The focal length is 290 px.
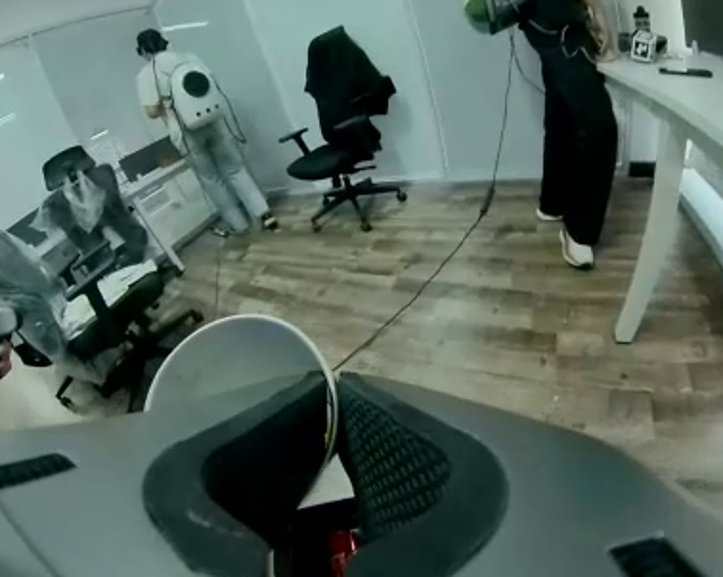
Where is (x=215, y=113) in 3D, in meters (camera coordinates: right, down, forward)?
(-1.000, -1.177, 1.601)

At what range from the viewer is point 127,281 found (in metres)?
1.055

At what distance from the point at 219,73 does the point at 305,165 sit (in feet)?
4.834

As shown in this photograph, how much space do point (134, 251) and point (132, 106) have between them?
4.790ft

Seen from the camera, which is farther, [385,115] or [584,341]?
[385,115]

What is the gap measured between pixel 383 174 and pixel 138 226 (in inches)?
72.26

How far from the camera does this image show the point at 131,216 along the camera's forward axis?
1.588 meters

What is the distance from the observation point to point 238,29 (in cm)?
159.2

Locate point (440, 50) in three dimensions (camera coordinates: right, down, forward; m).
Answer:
(0.498, -1.348, 1.318)

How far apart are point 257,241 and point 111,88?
1.929 metres

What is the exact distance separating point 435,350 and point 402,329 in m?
0.158

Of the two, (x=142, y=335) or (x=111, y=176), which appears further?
(x=111, y=176)

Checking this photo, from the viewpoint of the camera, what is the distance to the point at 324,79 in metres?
1.533

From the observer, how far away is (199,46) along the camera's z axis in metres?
1.789

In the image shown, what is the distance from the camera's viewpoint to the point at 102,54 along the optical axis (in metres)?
1.392

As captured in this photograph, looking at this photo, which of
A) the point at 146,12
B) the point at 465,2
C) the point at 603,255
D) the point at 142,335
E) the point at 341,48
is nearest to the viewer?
the point at 465,2

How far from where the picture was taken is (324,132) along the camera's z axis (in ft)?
5.921

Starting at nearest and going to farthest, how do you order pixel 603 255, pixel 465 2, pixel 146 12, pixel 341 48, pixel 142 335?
pixel 465 2 < pixel 603 255 < pixel 142 335 < pixel 341 48 < pixel 146 12

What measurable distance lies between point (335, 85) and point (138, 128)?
6.184ft

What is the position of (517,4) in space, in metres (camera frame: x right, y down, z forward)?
(0.591, -0.963, 0.671)

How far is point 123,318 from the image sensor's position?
96.7cm

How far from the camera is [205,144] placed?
5.751ft
